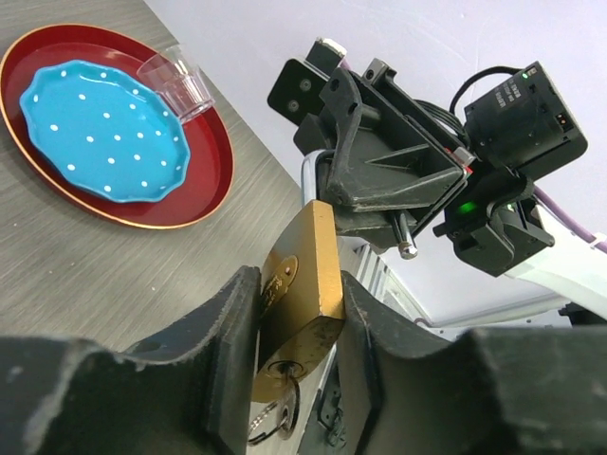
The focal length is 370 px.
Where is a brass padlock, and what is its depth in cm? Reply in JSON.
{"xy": [302, 312], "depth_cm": 11.6}
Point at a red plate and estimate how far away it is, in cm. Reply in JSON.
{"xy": [53, 45], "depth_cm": 47.1}
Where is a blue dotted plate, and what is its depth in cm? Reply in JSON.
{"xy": [110, 135], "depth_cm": 46.8}
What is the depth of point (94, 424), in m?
0.037
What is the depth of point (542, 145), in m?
0.243
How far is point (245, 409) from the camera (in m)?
0.113
